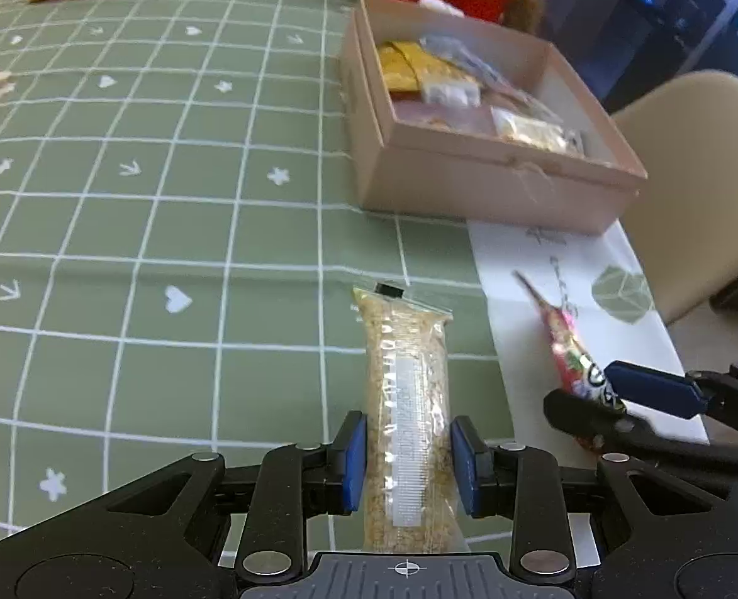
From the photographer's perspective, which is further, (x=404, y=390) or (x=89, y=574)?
(x=404, y=390)

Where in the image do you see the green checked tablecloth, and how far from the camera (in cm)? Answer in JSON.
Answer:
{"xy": [152, 250], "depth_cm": 23.9}

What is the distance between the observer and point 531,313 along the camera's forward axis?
0.914 ft

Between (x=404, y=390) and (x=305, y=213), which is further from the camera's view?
(x=305, y=213)

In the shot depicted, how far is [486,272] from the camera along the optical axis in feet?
0.94

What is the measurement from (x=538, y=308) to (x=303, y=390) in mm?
155

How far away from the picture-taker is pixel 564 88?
1.231 feet

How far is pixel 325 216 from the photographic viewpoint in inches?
10.98

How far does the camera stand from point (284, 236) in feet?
0.86

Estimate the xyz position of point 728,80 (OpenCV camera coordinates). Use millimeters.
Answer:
(635, -405, 593)

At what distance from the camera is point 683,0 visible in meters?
1.46

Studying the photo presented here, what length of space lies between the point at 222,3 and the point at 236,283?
1.154ft

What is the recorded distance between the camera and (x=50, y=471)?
16.3 cm

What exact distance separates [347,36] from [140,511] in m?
0.38

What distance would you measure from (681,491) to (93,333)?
23.8cm

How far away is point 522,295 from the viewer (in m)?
0.28

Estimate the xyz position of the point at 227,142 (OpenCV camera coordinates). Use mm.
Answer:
(-96, -105, 295)

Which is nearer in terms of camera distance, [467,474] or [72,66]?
[467,474]
